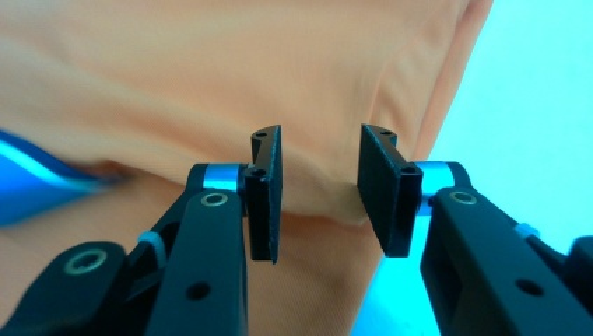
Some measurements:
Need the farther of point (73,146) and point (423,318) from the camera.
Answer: point (73,146)
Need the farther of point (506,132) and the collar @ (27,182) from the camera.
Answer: point (506,132)
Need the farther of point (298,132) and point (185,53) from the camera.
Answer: point (185,53)
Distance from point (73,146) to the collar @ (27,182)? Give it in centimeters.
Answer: 2.2
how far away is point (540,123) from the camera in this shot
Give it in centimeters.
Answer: 14.8
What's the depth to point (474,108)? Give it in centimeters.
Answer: 15.2
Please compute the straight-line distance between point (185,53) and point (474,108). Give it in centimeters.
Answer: 15.5
